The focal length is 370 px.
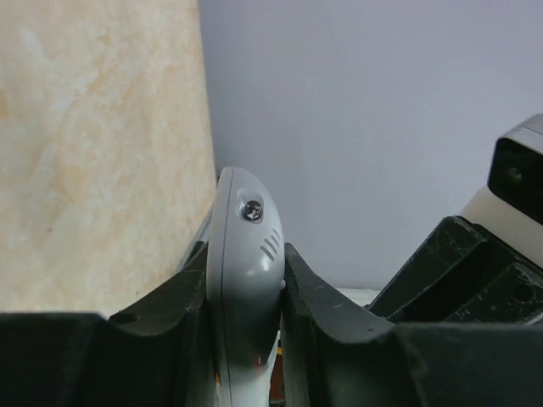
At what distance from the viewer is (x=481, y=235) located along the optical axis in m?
0.188

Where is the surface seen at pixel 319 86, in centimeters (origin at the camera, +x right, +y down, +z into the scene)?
(8.4, -20.7, 65.6)

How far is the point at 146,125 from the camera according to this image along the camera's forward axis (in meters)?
0.398

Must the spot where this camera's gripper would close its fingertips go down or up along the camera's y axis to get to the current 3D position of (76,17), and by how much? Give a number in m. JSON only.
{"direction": "up", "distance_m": 0.164}

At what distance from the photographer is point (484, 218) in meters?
0.196

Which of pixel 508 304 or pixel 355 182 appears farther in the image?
pixel 355 182

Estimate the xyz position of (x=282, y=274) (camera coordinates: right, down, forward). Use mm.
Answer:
(3, 20, 104)

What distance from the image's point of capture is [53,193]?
0.253 m

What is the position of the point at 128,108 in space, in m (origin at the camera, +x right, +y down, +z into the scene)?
(-0.143, -0.095, 0.357)

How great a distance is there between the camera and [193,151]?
55.5 centimetres

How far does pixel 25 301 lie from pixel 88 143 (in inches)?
5.18

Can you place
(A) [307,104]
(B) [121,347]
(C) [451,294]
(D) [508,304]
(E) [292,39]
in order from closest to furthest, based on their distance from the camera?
(B) [121,347]
(D) [508,304]
(C) [451,294]
(E) [292,39]
(A) [307,104]

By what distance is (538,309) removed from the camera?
0.162m

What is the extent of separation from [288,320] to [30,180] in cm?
21.7

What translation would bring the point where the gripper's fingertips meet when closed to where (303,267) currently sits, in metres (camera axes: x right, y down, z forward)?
(0.019, 0.001, -0.033)

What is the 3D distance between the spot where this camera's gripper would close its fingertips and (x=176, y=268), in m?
0.384

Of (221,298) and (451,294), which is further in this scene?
(451,294)

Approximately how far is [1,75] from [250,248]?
8.28 inches

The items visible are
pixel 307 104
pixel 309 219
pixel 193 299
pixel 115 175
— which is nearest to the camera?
pixel 193 299

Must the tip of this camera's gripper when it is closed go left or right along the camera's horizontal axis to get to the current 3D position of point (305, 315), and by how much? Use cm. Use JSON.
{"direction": "right", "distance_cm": 1.7}

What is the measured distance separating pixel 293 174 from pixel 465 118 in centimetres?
31.8

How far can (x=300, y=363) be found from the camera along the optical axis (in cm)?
7.8

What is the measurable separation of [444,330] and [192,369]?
48 mm

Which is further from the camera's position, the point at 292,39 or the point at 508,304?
the point at 292,39

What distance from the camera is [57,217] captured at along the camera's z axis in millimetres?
260

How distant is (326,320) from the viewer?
7.6cm

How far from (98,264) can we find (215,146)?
452 millimetres
